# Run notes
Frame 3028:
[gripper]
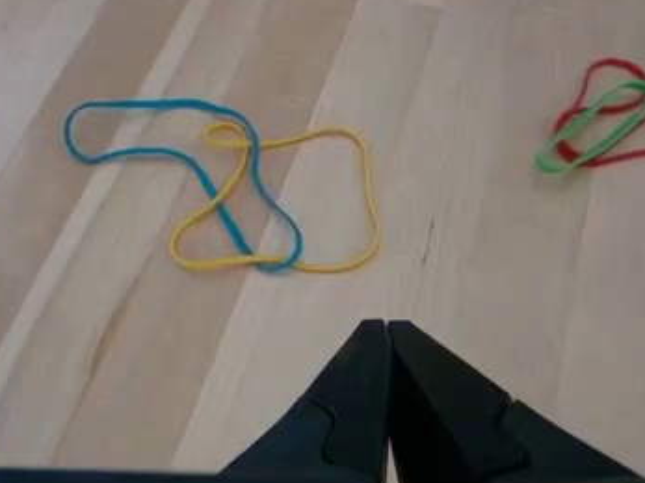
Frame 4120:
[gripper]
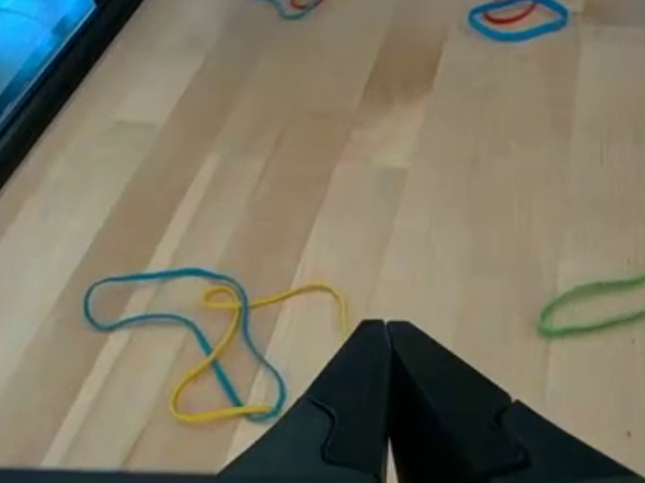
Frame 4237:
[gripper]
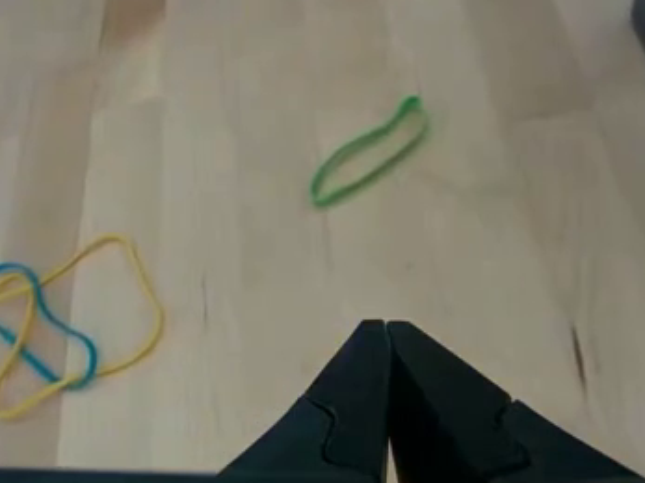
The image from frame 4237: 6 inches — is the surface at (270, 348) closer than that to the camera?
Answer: No
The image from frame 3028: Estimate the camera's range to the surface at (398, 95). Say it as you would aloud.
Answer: Twelve inches
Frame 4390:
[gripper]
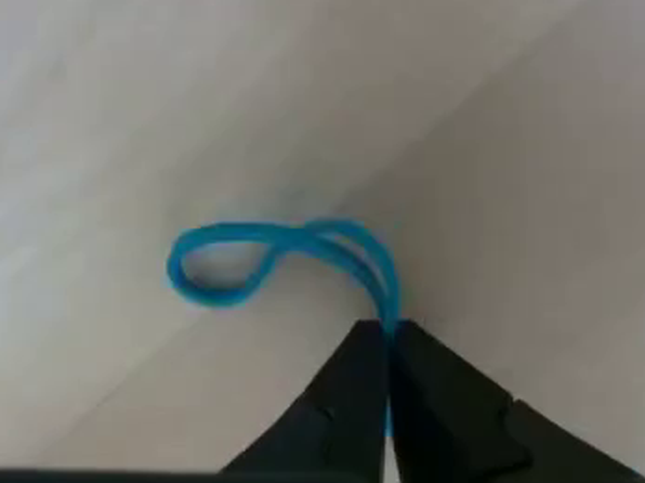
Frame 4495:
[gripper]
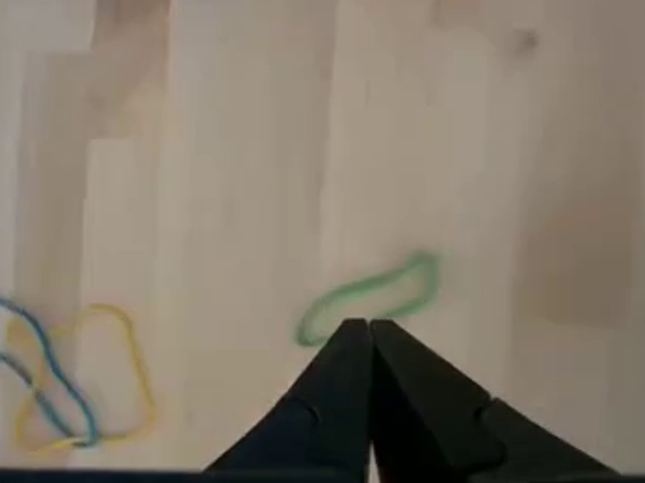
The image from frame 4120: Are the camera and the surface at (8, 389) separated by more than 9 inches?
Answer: Yes
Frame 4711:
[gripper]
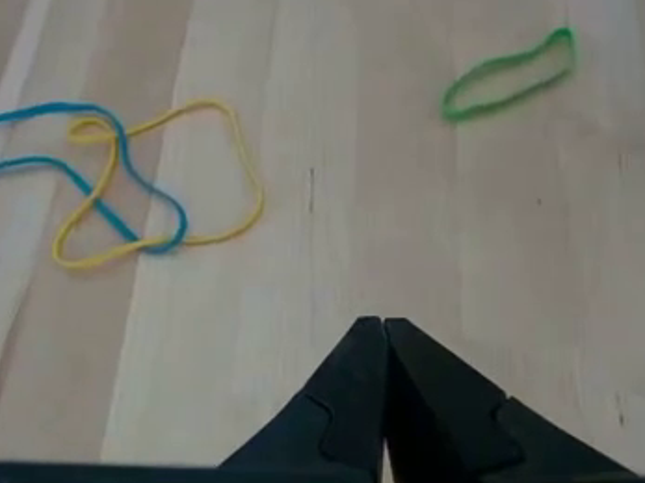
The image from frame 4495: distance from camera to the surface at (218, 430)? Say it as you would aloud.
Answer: Thirteen inches
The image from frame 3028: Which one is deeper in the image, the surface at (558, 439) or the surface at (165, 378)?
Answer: The surface at (165, 378)
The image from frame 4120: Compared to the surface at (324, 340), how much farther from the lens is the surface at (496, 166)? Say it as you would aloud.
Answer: Two inches
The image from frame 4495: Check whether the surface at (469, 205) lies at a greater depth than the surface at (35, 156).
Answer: No
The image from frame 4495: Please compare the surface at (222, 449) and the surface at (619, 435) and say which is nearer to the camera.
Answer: The surface at (619, 435)
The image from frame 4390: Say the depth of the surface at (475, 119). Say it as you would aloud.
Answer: Four inches
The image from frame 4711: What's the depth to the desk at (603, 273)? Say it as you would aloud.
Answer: Ten inches
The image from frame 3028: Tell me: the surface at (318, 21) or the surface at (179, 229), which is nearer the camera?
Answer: The surface at (179, 229)
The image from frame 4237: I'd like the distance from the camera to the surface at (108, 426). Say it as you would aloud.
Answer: Eleven inches
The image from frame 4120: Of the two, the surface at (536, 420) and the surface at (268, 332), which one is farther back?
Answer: The surface at (268, 332)
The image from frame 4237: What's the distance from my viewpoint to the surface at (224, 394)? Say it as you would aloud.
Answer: Eleven inches
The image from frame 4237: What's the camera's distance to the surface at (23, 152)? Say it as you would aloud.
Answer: Fifteen inches
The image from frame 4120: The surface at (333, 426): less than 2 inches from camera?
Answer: No
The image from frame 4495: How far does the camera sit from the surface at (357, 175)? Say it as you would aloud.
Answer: Twelve inches
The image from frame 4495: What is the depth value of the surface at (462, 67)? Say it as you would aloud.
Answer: Eleven inches
